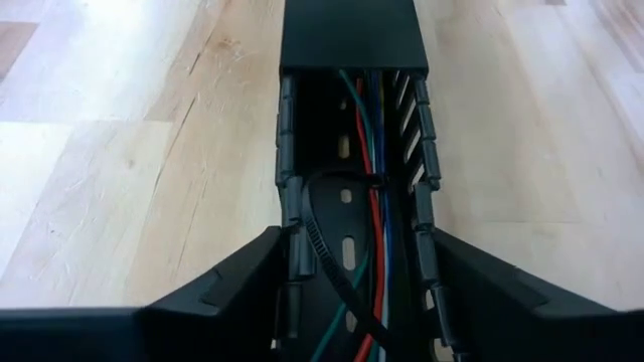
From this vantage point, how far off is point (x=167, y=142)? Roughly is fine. ~0.15 metres
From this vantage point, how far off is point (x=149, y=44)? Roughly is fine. ~0.19 metres
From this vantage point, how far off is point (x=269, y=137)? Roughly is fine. ~0.16 metres
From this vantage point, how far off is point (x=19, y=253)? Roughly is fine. ~0.13 metres
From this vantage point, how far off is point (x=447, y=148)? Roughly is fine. ~0.16 metres
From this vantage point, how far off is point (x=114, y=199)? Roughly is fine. ~0.14 metres
